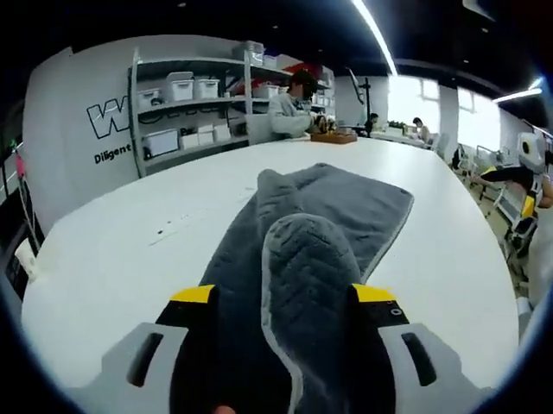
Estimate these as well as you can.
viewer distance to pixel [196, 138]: 2.056 m
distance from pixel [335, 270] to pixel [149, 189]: 0.624 m
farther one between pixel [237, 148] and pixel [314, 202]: pixel [237, 148]
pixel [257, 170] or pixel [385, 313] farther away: pixel [257, 170]
